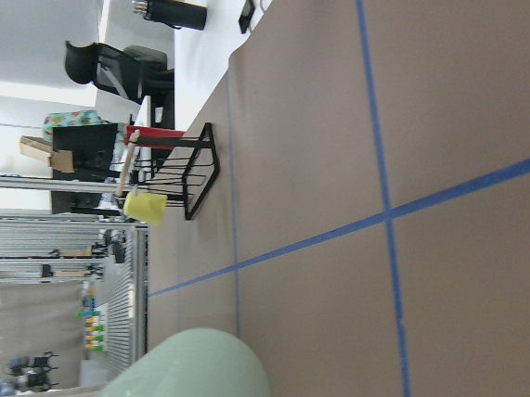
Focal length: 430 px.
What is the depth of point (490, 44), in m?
0.331
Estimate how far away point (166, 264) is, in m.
1.282
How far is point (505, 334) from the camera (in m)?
0.315
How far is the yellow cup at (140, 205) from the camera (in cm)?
95.9
